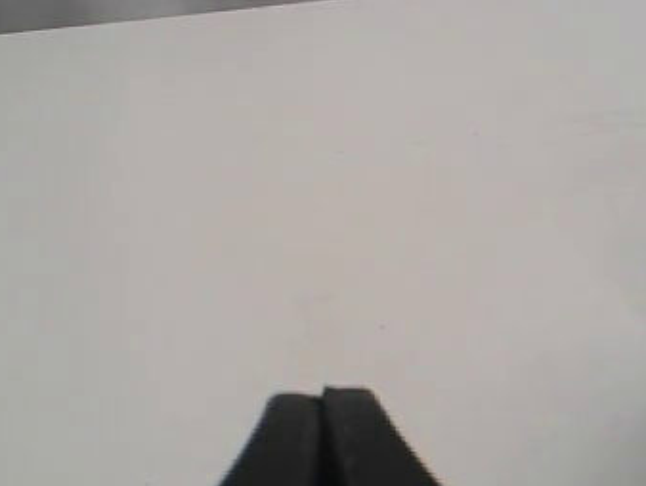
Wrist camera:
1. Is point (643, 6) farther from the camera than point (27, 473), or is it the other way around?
Point (643, 6) is deeper.
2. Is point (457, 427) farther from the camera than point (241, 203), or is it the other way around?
Point (241, 203) is deeper.
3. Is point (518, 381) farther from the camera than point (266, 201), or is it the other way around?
Point (266, 201) is deeper.
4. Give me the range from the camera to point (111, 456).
Roughly 36.2 centimeters.
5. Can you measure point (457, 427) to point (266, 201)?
~16.3 centimeters
